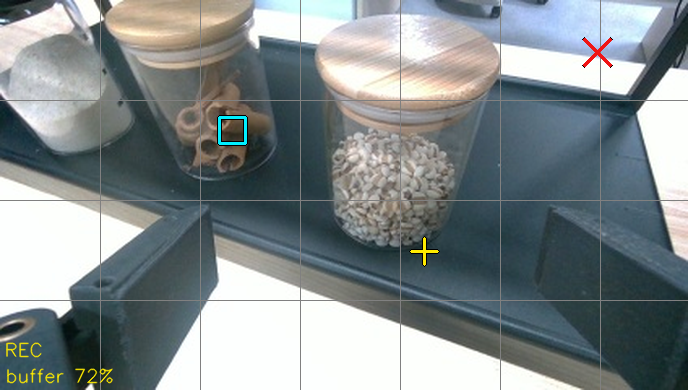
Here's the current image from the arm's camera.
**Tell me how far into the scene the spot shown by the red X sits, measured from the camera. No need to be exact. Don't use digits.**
One thousand five hundred nineteen millimetres

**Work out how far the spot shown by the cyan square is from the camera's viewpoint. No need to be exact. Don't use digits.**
One hundred eighty millimetres

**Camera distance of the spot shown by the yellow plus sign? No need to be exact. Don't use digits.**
One hundred sixty-six millimetres

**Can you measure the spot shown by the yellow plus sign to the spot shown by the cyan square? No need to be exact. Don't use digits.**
One hundred twelve millimetres

